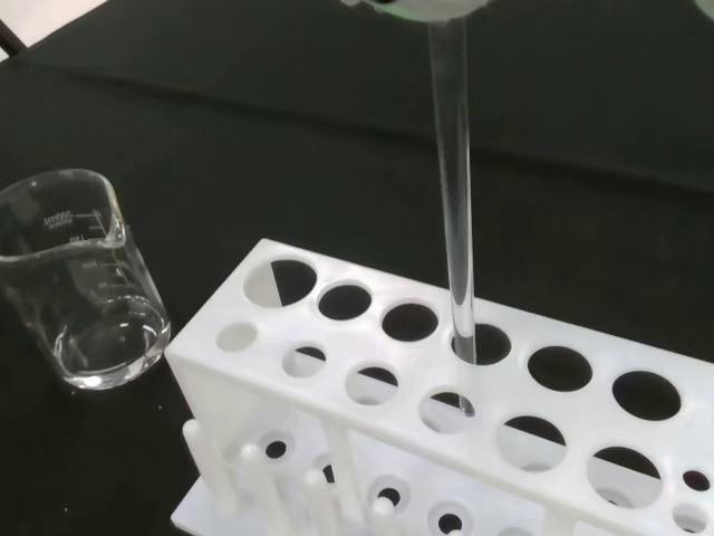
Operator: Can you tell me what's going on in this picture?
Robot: A clear glass tube hangs over a white plastic rack full of round holes, with a glass beaker standing to the left on a black surface.
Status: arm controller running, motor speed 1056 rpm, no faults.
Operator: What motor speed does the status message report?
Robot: The reported motor speed is 1056 rpm.
Operator: Roughly how far is the spot at pixel <695, 380> from the white test tube rack seen at <446, 437> in the actual scene? [inches]
Robot: 3.4in
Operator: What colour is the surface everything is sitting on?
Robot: Black, like a dark tabletop
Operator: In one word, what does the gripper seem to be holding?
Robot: Tube
Operator: If I'm looking through this camera, how far away is the white test tube rack seen at <446, 437>? [inches]
Robot: 8.9in
